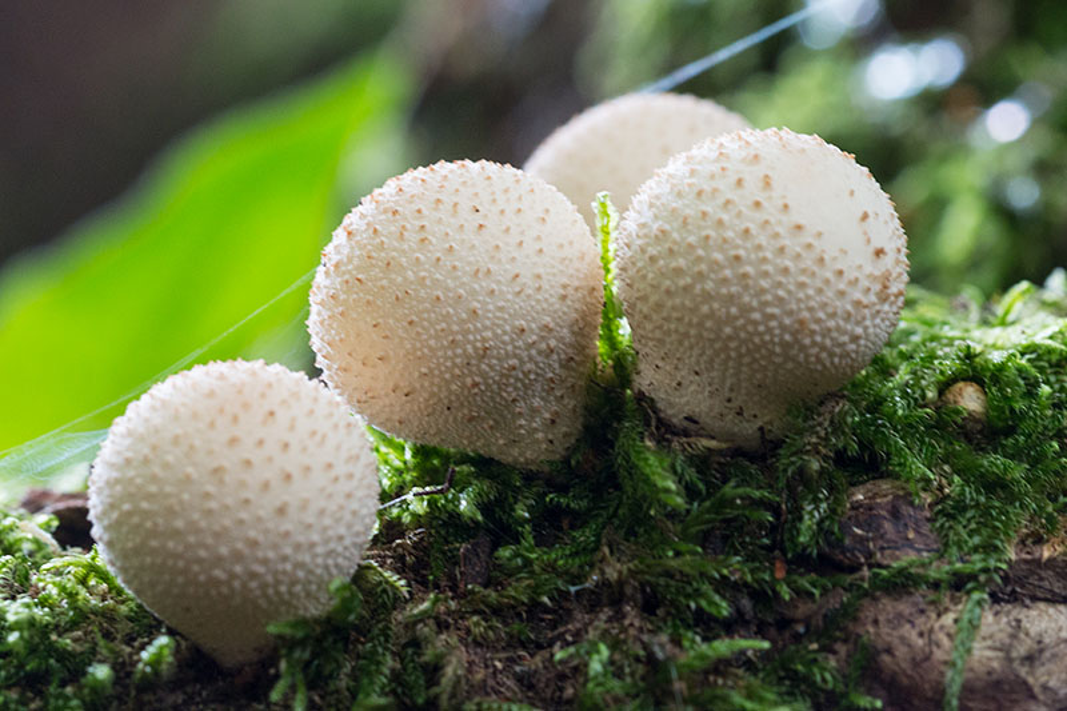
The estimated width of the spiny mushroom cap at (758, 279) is 2.7 centimetres.
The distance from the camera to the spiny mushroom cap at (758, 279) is 11.7 centimetres.
